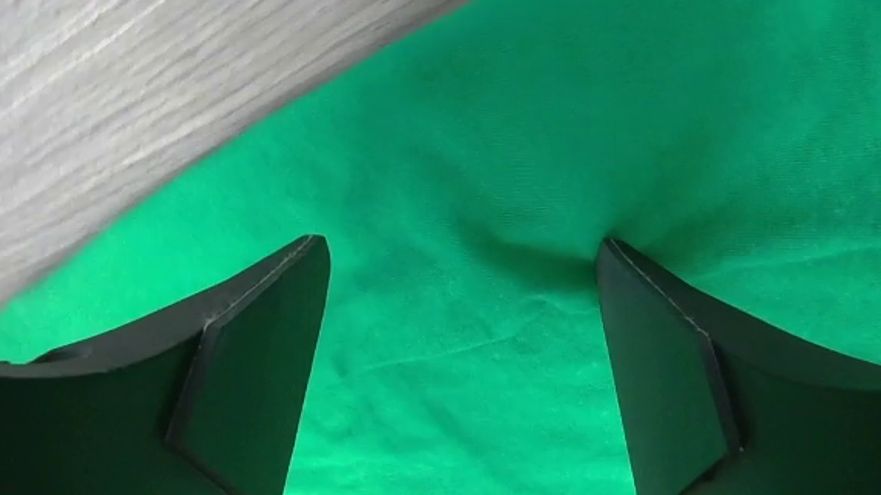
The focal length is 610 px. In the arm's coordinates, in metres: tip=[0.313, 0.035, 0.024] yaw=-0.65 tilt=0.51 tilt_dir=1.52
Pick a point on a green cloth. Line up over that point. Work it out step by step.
Green cloth: pixel (719, 85)
Going straight down, the gripper lands at: (471, 233)
Gap right in the picture ≈ 0.053 m
Gap up in the picture ≈ 0.046 m
Picture right, in the arm's axes = (cos(yaw), sin(yaw)) = (cos(-0.65), sin(-0.65)) = (0.796, -0.605)
Picture up, in the arm's axes = (-sin(yaw), cos(yaw)) = (0.605, 0.796)
Move = gap right × picture right + gap up × picture up = 0.053 × (0.796, -0.605) + 0.046 × (0.605, 0.796) = (0.070, 0.005) m
New position = tip + move = (0.313, 0.035) + (0.070, 0.005) = (0.383, 0.040) m
Distance to move = √(0.070² + 0.005²) = 0.070 m
Lined up before the move (within 0.02 m)? 0.070 ≥ 0.02, so no
